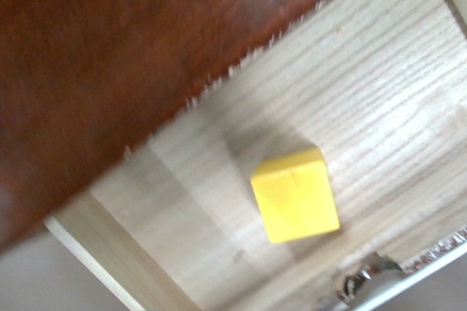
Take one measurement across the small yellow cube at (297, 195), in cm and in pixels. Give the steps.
True size ~ 4.8 cm
Endpoints: (258, 205), (330, 187)
Size in the image = sqrt((330 - 258)**2 + (205 - 187)**2) = 74 px
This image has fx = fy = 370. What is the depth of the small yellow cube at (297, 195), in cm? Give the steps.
Depth = focal length * true size / size in the image = 370 * 4.8 / 74 = 24.0 cm
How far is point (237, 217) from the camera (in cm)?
30.1
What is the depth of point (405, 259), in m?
0.237
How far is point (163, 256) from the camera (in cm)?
31.5
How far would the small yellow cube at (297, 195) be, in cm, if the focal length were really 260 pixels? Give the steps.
Depth = focal length * true size / size in the image = 260 * 4.8 / 74 = 16.9 cm
